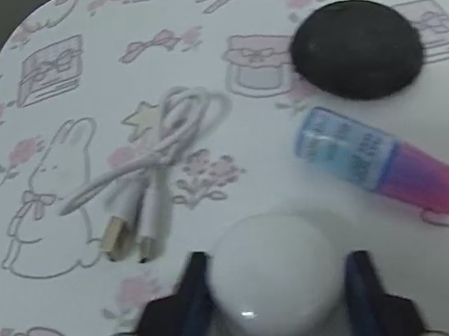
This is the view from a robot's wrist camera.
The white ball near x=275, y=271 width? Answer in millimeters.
34 millimeters
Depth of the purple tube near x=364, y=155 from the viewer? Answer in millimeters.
129 millimeters
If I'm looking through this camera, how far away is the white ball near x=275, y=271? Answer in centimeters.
10.5 centimeters
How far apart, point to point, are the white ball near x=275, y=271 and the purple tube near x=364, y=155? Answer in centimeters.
4.6 centimeters
